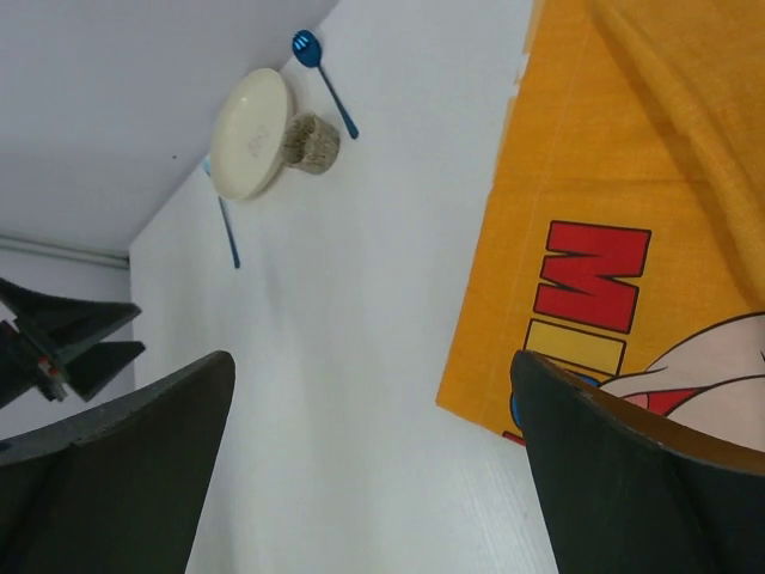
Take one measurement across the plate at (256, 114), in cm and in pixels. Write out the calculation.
Physical size ~ 19.6 cm
Edge pixels: (236, 198), (265, 69)
Apparent size = sqrt((265 - 236)**2 + (198 - 69)**2) = 132 px
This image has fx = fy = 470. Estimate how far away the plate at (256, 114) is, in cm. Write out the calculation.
Distance = focal length * physical size / apparent size = 470 * 19.6 / 132 = 69.8 cm
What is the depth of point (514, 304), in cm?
38.8
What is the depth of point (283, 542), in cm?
53.0
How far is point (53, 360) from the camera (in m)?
0.400
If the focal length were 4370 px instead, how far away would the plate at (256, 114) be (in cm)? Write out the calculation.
Distance = focal length * physical size / apparent size = 4370 * 19.6 / 132 = 648.9 cm
